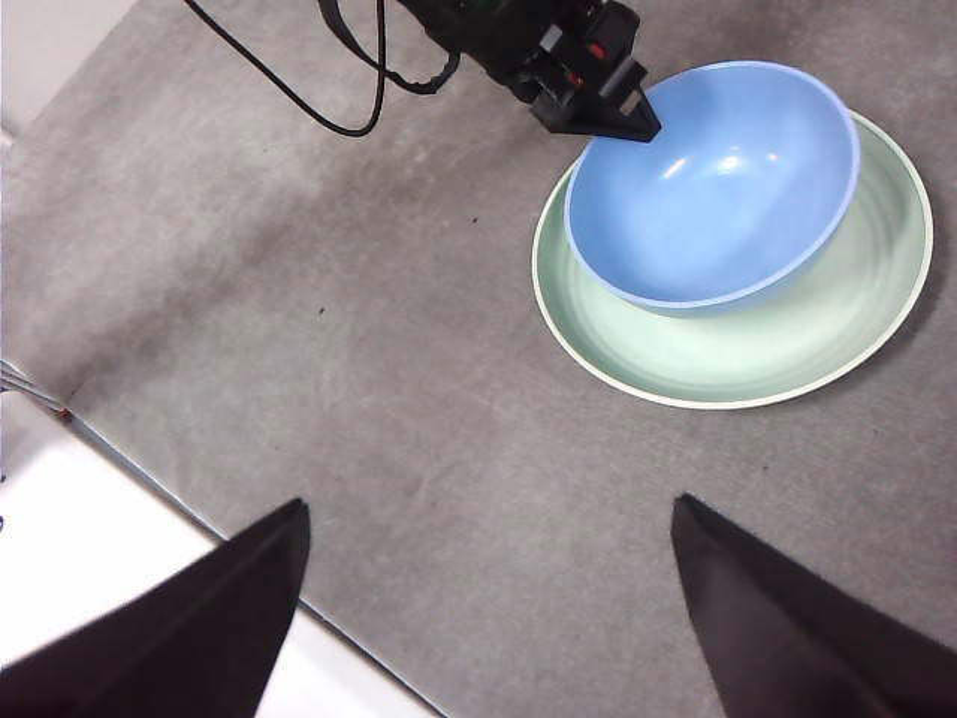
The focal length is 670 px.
Q1. Would a 600 mm advance of the TCP along its approach vector fall short of the blue bowl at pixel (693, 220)? Yes or no?
A1. No

Q2. how much left or right till im lined up with the blue bowl
Give it in millimeters. Use signs: + is left.
A2. -115

Q3. How distant is the green plate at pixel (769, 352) from the gripper fingertips, in millimeters?
A3. 264

